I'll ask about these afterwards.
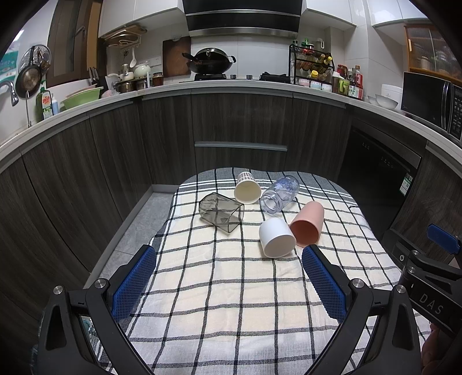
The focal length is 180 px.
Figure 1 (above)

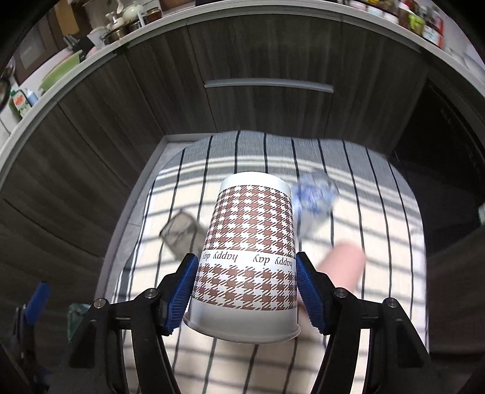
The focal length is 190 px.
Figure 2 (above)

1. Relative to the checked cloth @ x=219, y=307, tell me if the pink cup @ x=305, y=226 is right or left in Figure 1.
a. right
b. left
a
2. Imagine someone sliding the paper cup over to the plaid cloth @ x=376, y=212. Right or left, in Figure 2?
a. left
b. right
b
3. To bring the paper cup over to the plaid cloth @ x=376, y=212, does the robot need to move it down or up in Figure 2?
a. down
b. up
b
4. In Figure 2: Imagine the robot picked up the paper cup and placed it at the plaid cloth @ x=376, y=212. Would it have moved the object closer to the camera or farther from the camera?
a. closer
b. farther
b
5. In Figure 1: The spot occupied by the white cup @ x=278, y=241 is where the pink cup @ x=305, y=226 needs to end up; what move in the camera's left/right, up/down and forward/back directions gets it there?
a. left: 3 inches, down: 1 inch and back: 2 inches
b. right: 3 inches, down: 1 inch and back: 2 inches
a
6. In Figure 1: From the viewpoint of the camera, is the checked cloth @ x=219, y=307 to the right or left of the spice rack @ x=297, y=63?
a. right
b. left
b
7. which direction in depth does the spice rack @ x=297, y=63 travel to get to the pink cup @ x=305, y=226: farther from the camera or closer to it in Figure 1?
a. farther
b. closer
b
